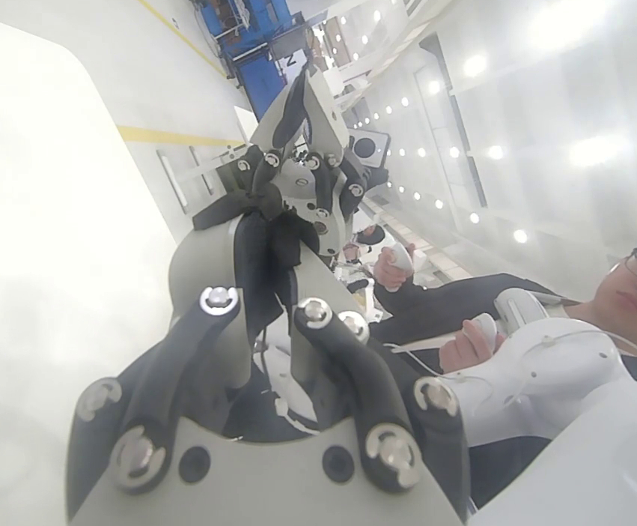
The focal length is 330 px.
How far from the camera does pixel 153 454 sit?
0.061m

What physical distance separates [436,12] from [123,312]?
6551 millimetres

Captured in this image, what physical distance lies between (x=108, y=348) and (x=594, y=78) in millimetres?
5141

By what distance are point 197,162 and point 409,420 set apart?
3.000m

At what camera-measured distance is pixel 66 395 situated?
356 millimetres

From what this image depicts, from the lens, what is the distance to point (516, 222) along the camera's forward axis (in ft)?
18.009

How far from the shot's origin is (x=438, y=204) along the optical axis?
6.793 meters

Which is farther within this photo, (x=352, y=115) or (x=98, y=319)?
(x=352, y=115)

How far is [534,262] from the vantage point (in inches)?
213.60

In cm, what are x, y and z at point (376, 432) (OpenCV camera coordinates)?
(1.0, 3.1, 6.9)

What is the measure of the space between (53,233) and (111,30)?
247.5 cm

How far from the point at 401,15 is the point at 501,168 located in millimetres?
3056

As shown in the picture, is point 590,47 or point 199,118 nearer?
point 199,118

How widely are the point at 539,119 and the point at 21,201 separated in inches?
217.87

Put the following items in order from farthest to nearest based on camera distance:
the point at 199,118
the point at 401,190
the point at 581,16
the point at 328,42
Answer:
the point at 401,190
the point at 328,42
the point at 581,16
the point at 199,118

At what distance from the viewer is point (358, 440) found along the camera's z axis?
0.070 m

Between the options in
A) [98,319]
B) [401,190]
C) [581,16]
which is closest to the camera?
[98,319]

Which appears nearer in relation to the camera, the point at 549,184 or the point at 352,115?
the point at 549,184

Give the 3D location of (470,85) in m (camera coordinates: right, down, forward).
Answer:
(2.320, -2.808, 5.294)

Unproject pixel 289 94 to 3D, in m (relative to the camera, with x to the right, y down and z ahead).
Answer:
(-0.016, -0.090, 0.166)

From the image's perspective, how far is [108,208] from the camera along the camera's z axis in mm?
522

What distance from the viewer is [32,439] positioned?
309mm

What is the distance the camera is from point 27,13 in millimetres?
1269
